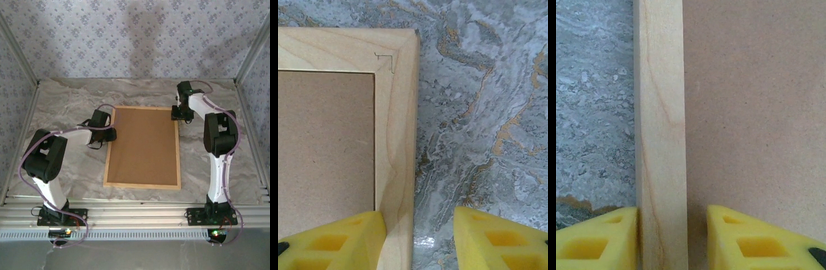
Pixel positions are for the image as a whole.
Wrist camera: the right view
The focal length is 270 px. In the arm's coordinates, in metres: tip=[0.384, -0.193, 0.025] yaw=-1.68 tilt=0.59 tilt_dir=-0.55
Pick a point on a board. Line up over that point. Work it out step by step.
Board: at (780, 94)
Where the gripper would land: (671, 221)
Offset right in the image ≈ 0.049 m
Offset up in the image ≈ 0.048 m
Image right, in the arm's axes = (cos(yaw), sin(yaw)) = (cos(-1.68), sin(-1.68)) = (-0.109, -0.994)
Image up, in the arm's axes = (-sin(yaw), cos(yaw)) = (0.994, -0.109)
Move = offset right × image right + offset up × image up = 0.049 × (-0.109, -0.994) + 0.048 × (0.994, -0.109) = (0.042, -0.054) m
Target = tip + move = (0.384, -0.193) + (0.042, -0.054) = (0.426, -0.247) m
Length of the move = √(0.042² + (-0.054)²) = 0.068 m
Lined up to begin with (within 0.02 m)? 0.068 ≥ 0.02, so no
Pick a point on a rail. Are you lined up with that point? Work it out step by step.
Rail: at (659, 94)
Where the gripper would land: (671, 221)
Offset right in the image ≈ -0.006 m
Offset up in the image ≈ 0.043 m
Image right, in the arm's axes = (cos(yaw), sin(yaw)) = (cos(-1.68), sin(-1.68)) = (-0.109, -0.994)
Image up, in the arm's axes = (-sin(yaw), cos(yaw)) = (0.994, -0.109)
Move = offset right × image right + offset up × image up = -0.006 × (-0.109, -0.994) + 0.043 × (0.994, -0.109) = (0.043, 0.001) m
Target = tip + move = (0.384, -0.193) + (0.043, 0.001) = (0.427, -0.192) m
Length of the move = √(0.043² + 0.001²) = 0.043 m
Lined up (within 0.02 m)? 0.043 ≥ 0.02, so no
